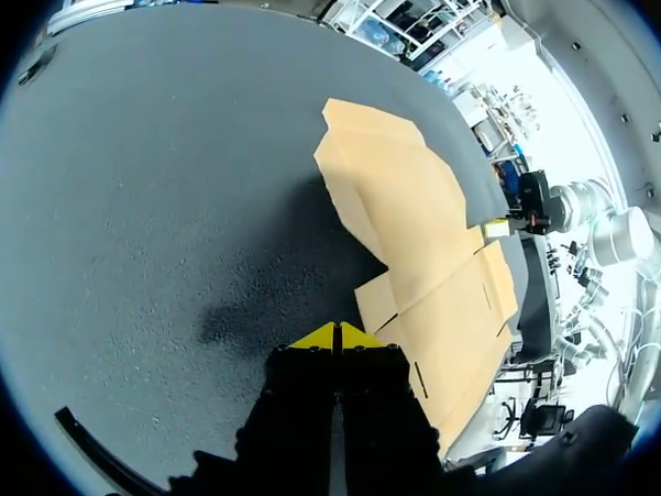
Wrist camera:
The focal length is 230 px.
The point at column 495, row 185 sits 0.51 m from the camera.
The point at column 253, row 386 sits 0.11 m from the camera.
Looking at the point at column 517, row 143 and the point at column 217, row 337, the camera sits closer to the point at column 217, row 337.
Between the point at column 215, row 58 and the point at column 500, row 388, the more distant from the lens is the point at column 500, row 388.
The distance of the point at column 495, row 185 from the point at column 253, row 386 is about 0.69 m.
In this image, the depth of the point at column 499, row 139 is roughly 3.00 m.
